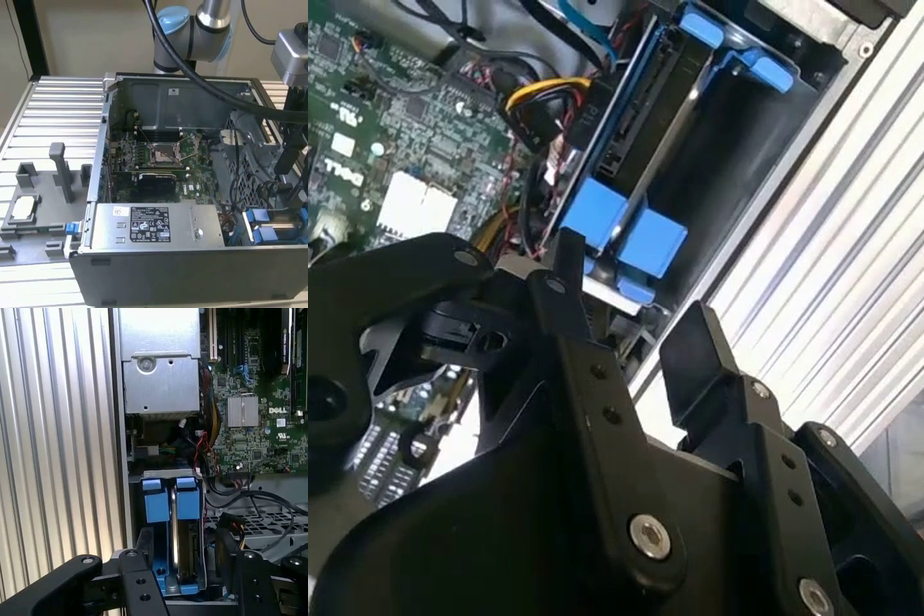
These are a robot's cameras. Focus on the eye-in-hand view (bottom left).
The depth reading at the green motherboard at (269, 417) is 14.2 inches.
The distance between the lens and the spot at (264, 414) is 14.2 inches.
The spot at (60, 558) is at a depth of 15.9 inches.
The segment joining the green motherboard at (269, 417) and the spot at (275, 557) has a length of 7.6 inches.
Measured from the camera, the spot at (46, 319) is 14.4 inches away.
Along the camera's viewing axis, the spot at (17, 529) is 15.6 inches out.
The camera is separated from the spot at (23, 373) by 14.7 inches.
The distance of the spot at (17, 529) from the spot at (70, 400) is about 8.5 inches.
